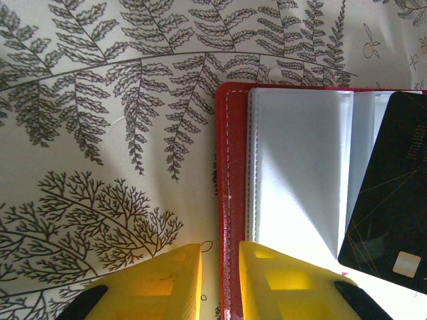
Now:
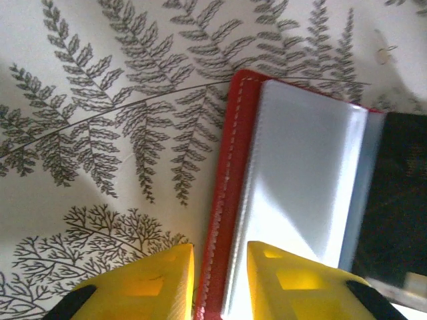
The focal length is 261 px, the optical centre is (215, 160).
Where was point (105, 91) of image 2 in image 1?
[97, 43]
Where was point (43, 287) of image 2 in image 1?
[7, 265]
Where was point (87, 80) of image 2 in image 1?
[77, 26]
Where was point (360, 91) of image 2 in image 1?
[348, 80]
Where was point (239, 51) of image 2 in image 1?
[240, 22]
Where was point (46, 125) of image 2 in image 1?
[23, 71]
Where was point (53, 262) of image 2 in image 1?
[22, 236]
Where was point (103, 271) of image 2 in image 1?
[82, 249]
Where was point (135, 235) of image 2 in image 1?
[120, 210]
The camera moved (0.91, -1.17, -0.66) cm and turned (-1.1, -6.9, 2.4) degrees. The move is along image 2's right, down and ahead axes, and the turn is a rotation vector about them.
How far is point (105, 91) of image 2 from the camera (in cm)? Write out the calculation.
In image 1: (97, 43)
Lens distortion: small
Corrected for the turn = (97, 43) rotated by (1.1, 6.9, -2.4) degrees = (128, 47)
Disparity in y = 47 - 91 = -44 px
Pixels from centre = 47 - 160 = -113 px
Depth = (focal length * move down - pixels from centre * move ahead) / disparity = (261 * (-1.17) - (-113) * (-0.66)) / (-44) = (-305.37 - 74.58) / (-44) = -379.95 / (-44) = 8.6 cm
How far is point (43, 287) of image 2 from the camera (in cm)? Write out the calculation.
In image 1: (7, 265)
Lens distortion: small
Corrected for the turn = (7, 265) rotated by (1.1, 6.9, -2.4) degrees = (59, 258)
Disparity in y = 258 - 287 = -29 px
Pixels from centre = 258 - 160 = 98 px
Depth = (focal length * move down - pixels from centre * move ahead) / disparity = (261 * (-1.17) - 98 * (-0.66)) / (-29) = (-305.37 - (-64.68)) / (-29) = -240.69 / (-29) = 8.3 cm
